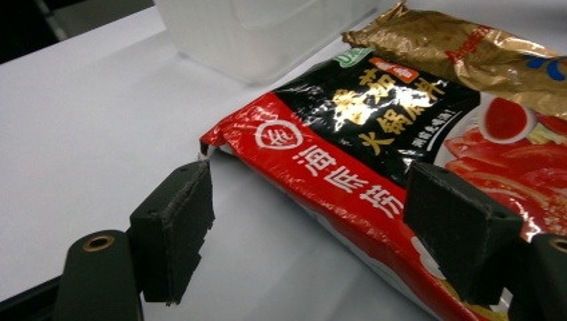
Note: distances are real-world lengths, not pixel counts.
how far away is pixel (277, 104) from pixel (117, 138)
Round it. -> ~5 inches.
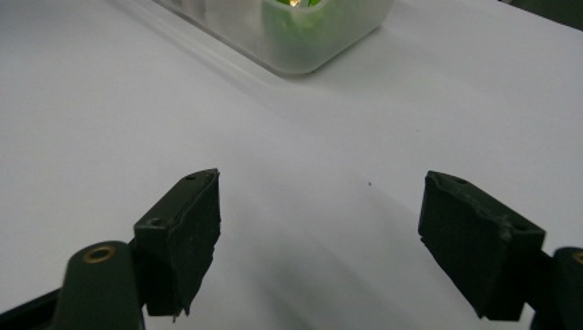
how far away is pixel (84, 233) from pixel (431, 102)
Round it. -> ~8 inches.
